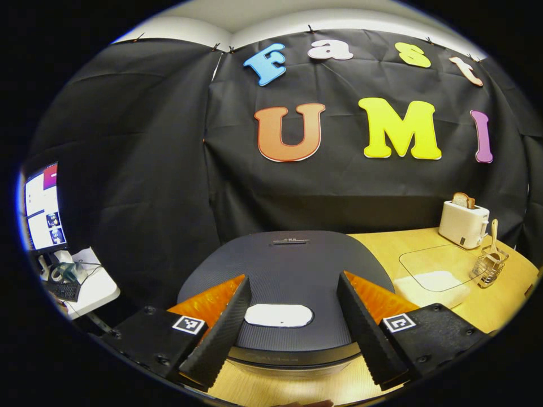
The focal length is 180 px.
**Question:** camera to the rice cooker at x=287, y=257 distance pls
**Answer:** Depth: 20.3 cm.

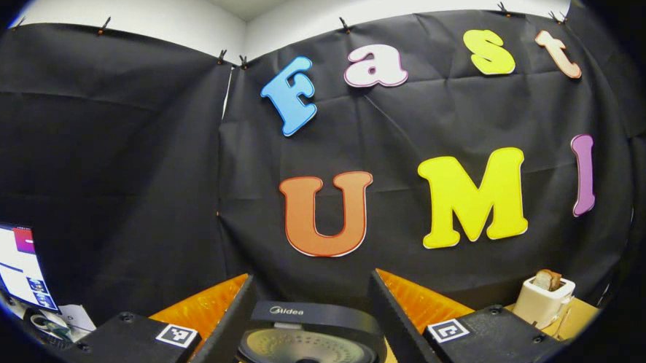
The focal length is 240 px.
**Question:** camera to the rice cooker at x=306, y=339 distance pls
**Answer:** Depth: 20.0 cm.

